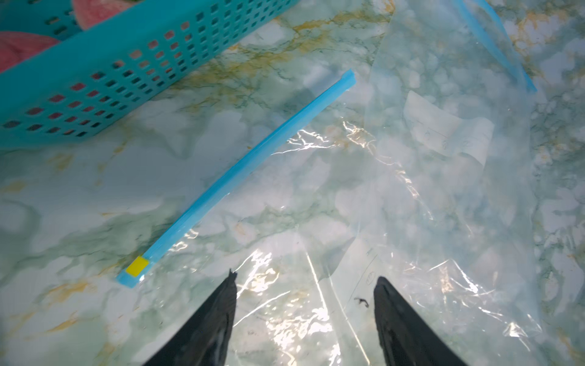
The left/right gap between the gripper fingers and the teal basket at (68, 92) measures 12.4 centimetres left.
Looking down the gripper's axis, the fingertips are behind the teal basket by 5.2 centimetres.
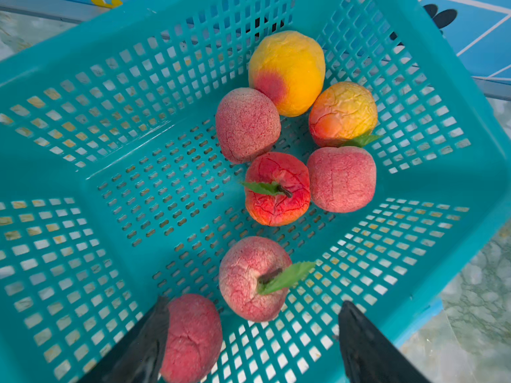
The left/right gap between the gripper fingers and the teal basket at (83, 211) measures 15.8 centimetres left.
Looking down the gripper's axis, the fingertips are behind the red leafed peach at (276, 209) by 10.4 centimetres.
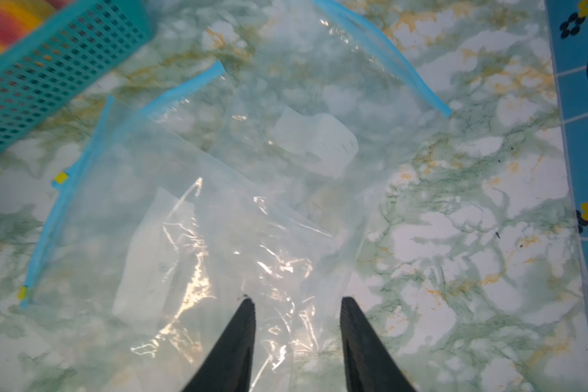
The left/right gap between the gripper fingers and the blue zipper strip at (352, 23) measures 8.2 centimetres right.
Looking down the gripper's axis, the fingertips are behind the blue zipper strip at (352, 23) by 31.7 centimetres.
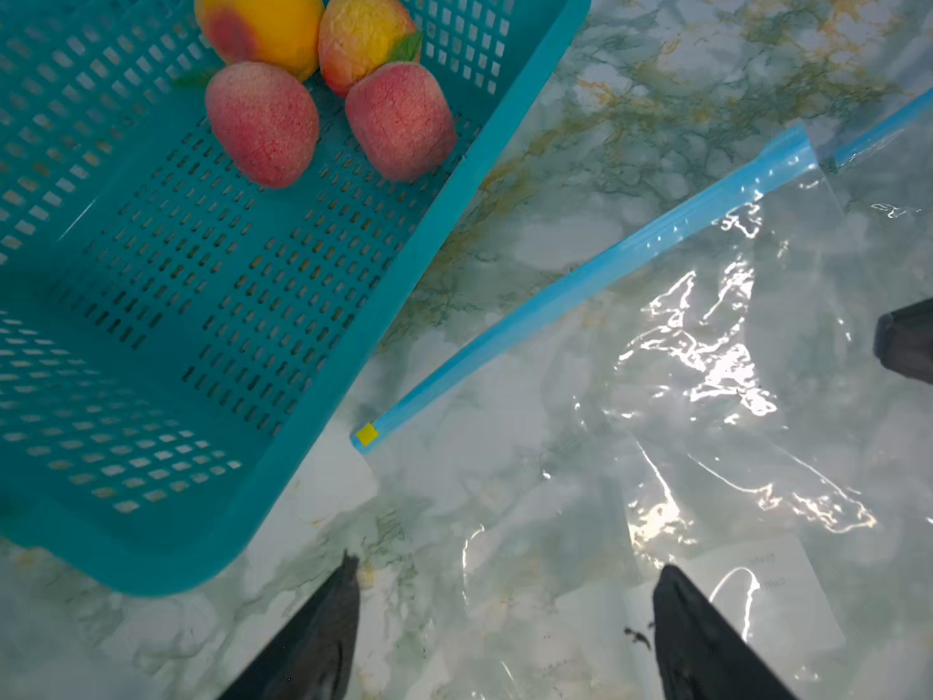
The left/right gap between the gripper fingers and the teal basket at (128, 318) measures 23.8 centimetres left.
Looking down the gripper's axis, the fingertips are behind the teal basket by 19.0 centimetres.
